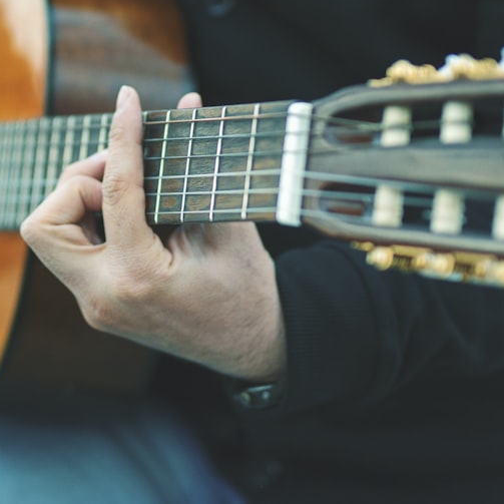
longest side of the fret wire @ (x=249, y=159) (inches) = 2.2
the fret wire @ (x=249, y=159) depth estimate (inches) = 28.4
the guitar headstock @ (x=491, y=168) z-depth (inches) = 25.3
